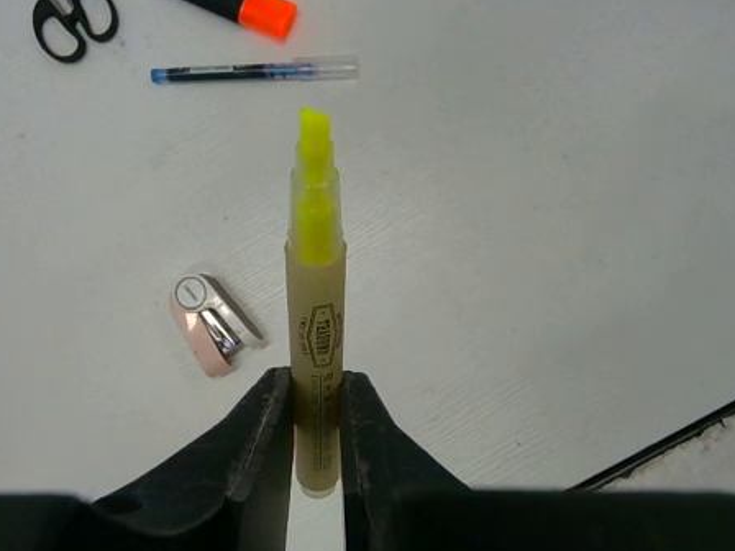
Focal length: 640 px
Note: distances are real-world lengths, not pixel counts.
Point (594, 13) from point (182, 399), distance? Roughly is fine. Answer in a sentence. Measured in 3D, the distance from point (594, 13) to point (182, 399) is 15 in.
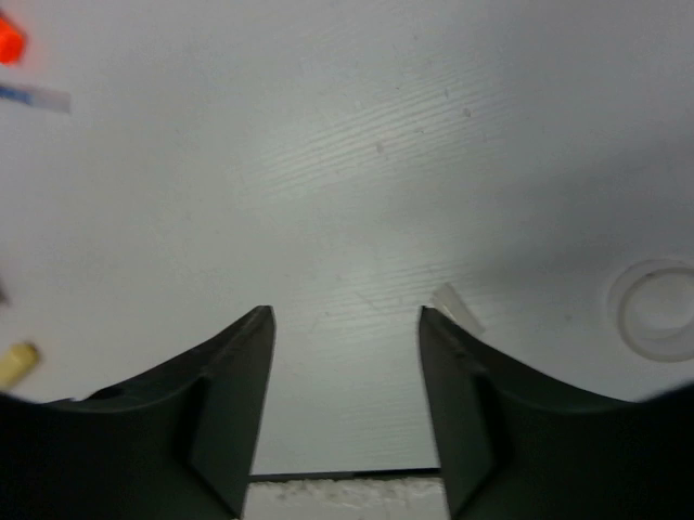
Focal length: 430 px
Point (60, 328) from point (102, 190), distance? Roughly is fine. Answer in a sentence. Measured in 3D, the distance from point (60, 328) to point (102, 190) is 5 in.
